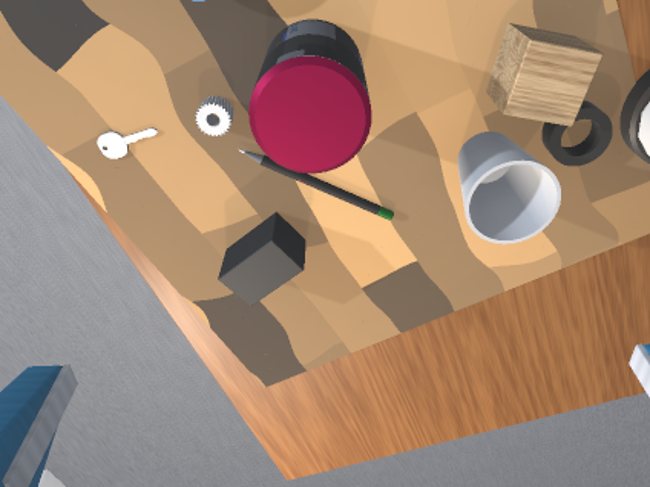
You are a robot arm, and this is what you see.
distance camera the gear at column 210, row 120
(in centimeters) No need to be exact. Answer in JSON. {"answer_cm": 43}
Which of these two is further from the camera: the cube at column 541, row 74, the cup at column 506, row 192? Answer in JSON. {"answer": "cup"}
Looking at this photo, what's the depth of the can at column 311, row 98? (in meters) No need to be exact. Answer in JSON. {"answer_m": 0.31}
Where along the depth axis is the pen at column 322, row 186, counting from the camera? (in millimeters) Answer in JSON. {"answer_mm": 460}
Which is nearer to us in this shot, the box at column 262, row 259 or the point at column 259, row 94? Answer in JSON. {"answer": "point at column 259, row 94"}
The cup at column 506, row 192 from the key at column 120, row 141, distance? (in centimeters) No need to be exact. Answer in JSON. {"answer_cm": 32}
